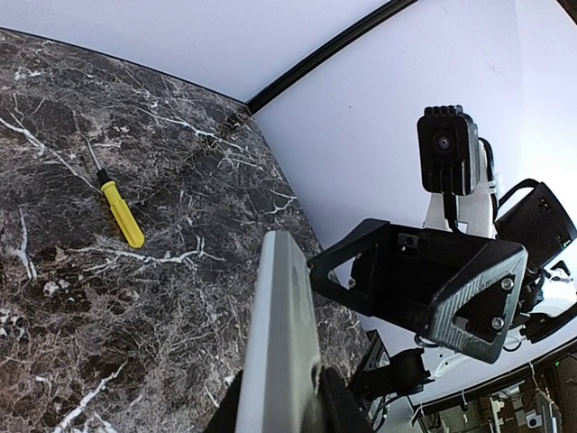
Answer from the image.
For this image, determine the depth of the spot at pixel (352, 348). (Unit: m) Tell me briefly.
That's 0.617 m.
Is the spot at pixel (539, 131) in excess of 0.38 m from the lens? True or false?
true
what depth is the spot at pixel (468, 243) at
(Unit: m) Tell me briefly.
0.158 m.
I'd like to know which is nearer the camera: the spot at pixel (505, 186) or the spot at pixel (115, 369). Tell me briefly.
The spot at pixel (115, 369) sits closer.
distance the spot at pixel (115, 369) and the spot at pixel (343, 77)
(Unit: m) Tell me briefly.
roughly 0.809 m
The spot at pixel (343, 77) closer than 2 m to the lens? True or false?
true
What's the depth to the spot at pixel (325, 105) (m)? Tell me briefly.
Depth: 0.796 m.
